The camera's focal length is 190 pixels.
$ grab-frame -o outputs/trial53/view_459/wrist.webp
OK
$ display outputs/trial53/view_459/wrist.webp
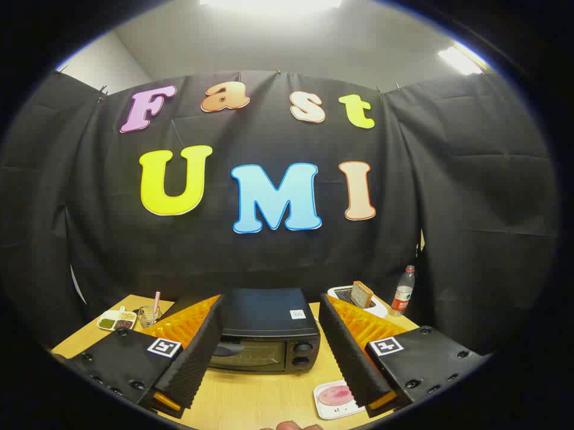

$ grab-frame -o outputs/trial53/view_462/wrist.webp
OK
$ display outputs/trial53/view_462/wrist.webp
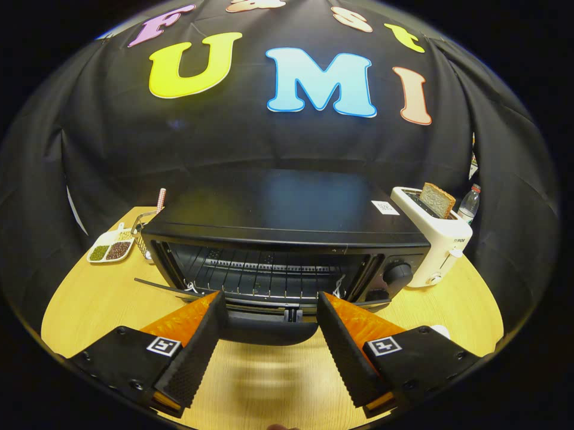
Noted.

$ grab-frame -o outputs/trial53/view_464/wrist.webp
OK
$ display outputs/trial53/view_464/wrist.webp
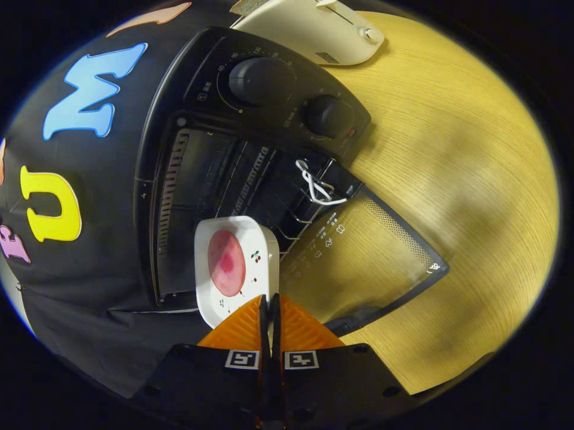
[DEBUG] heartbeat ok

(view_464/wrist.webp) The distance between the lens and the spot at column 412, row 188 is 15 centimeters.
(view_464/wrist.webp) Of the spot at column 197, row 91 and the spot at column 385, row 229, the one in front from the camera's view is the spot at column 197, row 91.
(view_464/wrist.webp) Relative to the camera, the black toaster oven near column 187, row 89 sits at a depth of 7 centimeters.
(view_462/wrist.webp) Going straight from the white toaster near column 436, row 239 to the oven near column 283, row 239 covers 26 centimeters.
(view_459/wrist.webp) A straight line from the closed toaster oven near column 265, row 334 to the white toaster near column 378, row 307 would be 29 centimeters long.
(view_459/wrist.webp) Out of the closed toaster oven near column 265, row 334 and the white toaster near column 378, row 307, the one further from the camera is the white toaster.
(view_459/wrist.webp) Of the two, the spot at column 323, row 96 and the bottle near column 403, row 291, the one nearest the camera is the bottle near column 403, row 291.
